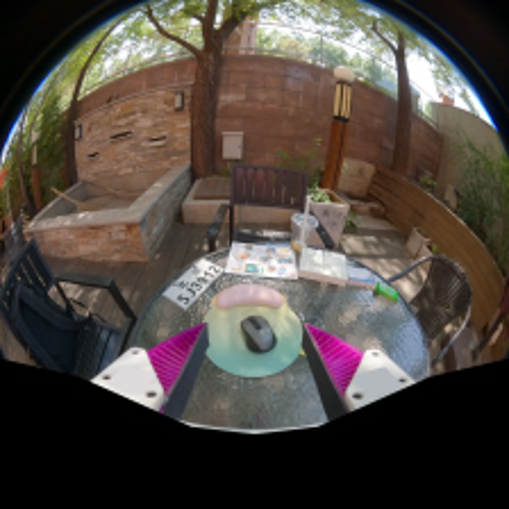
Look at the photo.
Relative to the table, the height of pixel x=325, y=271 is 2.7 centimeters.
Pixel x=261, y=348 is 2.8 centimeters above the table.
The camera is 39.2 centimeters above the table.
